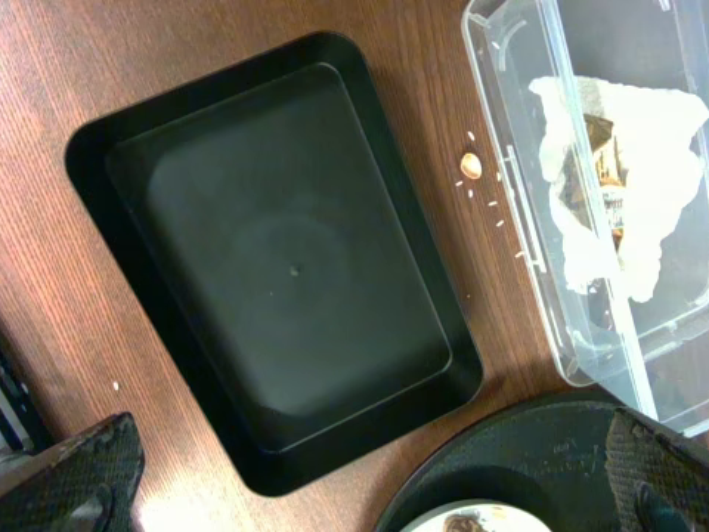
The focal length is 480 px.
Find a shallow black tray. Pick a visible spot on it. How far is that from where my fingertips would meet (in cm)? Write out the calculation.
Where the fingertips would meet: at (373, 437), depth ≈ 9.5 cm
Shallow black tray: at (240, 178), depth ≈ 32.8 cm
Forward = object depth − fingertip depth = 32.8 − 9.5 = 23.3 cm
Right of the fingertips ≈ -9.4 cm
Down from the fingertips ≈ -9.5 cm
Total distance = √(forward² + right² + down²) = √(23.3² + (-9.4)² + (-9.5)²) = 26.9 cm
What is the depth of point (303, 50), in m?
0.310
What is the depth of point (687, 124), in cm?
37.7
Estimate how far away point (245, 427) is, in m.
0.360
